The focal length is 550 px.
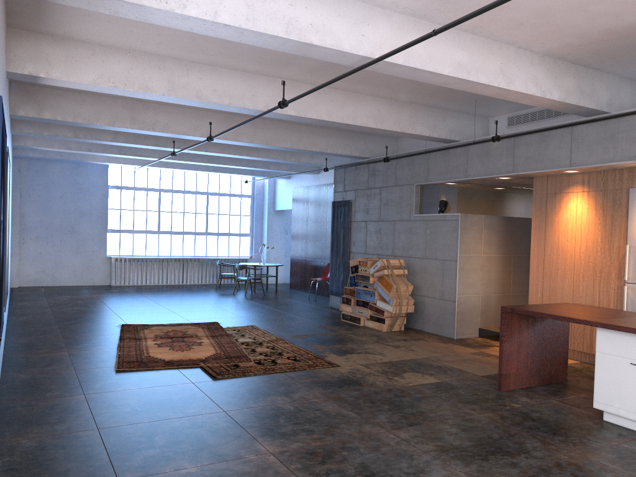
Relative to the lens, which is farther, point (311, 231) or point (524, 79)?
point (311, 231)

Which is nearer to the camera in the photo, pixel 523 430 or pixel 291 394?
pixel 523 430

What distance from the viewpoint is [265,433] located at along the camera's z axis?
15.3ft

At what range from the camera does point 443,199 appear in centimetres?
985

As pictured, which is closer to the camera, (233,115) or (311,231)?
(233,115)

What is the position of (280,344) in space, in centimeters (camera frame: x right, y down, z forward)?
(-92, 142, 834)

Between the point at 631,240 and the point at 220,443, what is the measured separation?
5744 millimetres

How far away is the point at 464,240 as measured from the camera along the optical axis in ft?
30.9

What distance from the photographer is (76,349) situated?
7615mm

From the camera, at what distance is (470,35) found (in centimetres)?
608

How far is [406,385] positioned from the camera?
20.8 ft

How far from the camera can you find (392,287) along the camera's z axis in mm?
9810

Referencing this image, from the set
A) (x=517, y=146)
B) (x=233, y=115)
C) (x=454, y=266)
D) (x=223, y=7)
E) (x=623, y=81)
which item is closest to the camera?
(x=223, y=7)

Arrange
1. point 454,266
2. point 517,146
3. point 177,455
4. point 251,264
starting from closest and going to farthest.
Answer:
point 177,455, point 517,146, point 454,266, point 251,264

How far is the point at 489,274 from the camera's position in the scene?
9732 millimetres

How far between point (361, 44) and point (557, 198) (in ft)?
14.3

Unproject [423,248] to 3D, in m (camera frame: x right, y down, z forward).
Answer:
(1.51, -0.03, 10.15)

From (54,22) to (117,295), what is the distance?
898 cm

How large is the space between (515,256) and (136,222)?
11.8 m

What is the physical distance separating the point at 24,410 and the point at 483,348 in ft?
20.7

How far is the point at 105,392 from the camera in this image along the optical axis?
570cm

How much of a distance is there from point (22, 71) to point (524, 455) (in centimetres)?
670

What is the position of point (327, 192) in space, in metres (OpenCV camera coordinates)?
(-0.39, -1.64, 15.42)
